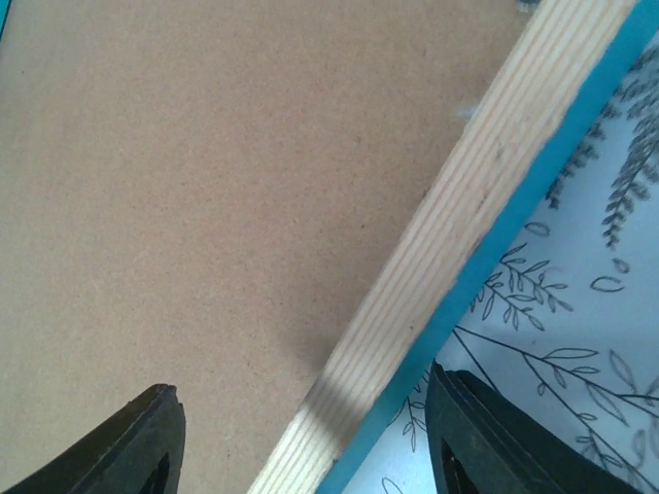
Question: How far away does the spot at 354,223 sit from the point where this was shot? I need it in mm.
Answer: about 115 millimeters

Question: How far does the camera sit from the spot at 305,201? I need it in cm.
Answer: about 12.3 centimeters

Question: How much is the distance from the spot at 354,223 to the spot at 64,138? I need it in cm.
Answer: about 16.7 centimeters

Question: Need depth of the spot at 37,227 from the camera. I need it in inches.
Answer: about 8.3 inches

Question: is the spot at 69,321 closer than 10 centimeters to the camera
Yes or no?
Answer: no

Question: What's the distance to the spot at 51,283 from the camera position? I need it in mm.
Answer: about 199 millimeters

